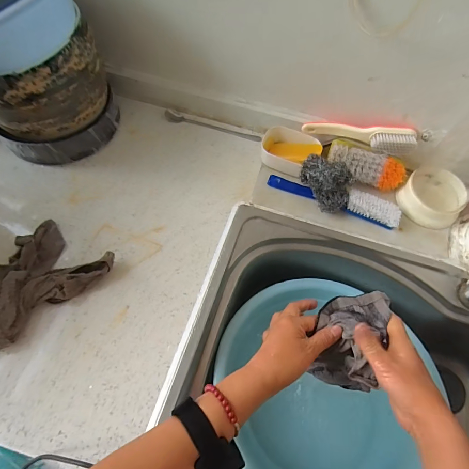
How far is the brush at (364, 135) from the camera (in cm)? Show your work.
Opposite edges: (302, 131), (417, 139)
Real size across the line of sight ≈ 20.3 cm
Size in pixels = √((417 − 302)² + (139 − 131)²) = 115 px
Focal length ≈ 320 px
Distance = focal length × real size ÷ size in pixels = 320 × 20.3 ÷ 115 = 56.5 cm
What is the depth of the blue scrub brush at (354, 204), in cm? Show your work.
Opposite edges: (269, 175), (399, 221)
Real size across the line of sight ≈ 24.1 cm
Size in pixels = √((399 − 269)² + (221 − 175)²) = 138 px
Distance = focal length × real size ÷ size in pixels = 320 × 24.1 ÷ 138 = 55.9 cm
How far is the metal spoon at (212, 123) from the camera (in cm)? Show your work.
Opposite edges: (164, 113), (261, 138)
Real size across the line of sight ≈ 20.0 cm
Size in pixels = √((261 − 164)² + (138 − 113)²) = 100 px
Distance = focal length × real size ÷ size in pixels = 320 × 20.0 ÷ 100 = 64.0 cm
